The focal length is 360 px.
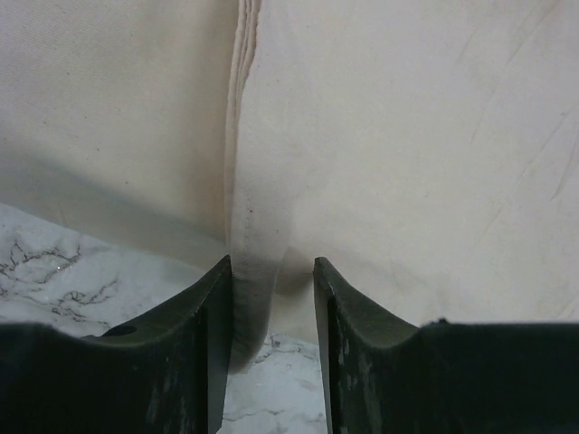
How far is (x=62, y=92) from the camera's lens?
6.26 inches

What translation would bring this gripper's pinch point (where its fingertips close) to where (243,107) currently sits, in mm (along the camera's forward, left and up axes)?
(23, 18, 74)

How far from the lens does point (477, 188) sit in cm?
23.1

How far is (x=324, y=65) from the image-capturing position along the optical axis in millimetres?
187

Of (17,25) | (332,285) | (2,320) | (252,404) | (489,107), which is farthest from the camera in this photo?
(252,404)

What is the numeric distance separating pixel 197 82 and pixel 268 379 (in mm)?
199

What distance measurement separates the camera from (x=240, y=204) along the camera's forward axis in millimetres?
169

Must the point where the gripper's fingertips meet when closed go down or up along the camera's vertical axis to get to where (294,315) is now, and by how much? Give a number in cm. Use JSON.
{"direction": "down", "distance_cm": 4.2}

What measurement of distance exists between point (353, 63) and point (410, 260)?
0.408ft

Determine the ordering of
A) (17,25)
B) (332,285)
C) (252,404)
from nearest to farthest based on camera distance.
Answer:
(332,285)
(17,25)
(252,404)

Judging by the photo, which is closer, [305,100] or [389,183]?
[305,100]

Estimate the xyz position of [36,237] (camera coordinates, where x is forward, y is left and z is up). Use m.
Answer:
(0.183, 0.134, -0.009)

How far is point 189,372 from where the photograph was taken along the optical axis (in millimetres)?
76

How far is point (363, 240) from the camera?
21.6 cm

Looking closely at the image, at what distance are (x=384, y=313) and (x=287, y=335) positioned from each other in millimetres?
178

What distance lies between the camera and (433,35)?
0.203 meters

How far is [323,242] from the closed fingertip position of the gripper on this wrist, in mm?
65

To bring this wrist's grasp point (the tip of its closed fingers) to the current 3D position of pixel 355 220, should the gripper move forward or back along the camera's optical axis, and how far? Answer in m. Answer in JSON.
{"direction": "forward", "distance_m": 0.062}

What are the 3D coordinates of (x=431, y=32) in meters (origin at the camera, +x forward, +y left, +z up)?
(0.202, -0.080, 0.108)

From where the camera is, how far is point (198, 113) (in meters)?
0.179

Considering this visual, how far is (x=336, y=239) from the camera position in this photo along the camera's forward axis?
211mm

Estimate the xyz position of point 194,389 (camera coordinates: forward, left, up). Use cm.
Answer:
(8.0, 2.2, -3.9)

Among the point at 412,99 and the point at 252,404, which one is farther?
the point at 252,404

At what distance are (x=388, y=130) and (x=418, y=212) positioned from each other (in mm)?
55

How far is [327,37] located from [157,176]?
0.113 m

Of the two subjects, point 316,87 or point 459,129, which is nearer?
point 316,87

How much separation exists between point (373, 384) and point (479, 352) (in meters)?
0.024
